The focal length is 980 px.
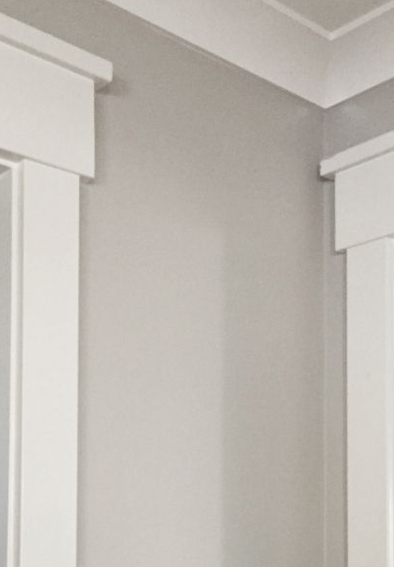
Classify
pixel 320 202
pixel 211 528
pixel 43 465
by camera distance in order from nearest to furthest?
pixel 43 465, pixel 211 528, pixel 320 202

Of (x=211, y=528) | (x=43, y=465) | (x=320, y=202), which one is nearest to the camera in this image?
(x=43, y=465)

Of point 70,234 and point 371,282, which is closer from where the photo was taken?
point 70,234

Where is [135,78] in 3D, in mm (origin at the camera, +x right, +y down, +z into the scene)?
(-89, -297, 1418)

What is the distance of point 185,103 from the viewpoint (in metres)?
1.49

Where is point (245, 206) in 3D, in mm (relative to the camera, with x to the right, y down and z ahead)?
(77, -123, 1557)

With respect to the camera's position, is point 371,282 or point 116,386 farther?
point 371,282

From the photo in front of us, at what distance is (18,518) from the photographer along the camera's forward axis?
1189 millimetres

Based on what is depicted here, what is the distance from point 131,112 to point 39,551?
24.2 inches

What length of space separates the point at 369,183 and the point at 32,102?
0.60 meters

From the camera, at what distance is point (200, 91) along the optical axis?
4.95ft

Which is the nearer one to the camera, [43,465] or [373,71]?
[43,465]

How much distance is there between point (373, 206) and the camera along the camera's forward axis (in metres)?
1.58

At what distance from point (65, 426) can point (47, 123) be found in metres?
0.39

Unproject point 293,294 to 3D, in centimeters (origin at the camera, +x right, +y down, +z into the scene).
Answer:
(16, 2, 161)

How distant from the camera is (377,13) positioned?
157 cm

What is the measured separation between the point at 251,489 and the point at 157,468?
20 cm

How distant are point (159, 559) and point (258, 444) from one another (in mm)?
254

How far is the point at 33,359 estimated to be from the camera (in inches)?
47.9

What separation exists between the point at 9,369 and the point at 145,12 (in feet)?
1.85

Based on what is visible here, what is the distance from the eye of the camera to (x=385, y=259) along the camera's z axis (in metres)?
1.55

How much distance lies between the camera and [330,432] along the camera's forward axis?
5.30 feet

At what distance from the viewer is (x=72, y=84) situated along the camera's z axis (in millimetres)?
1296
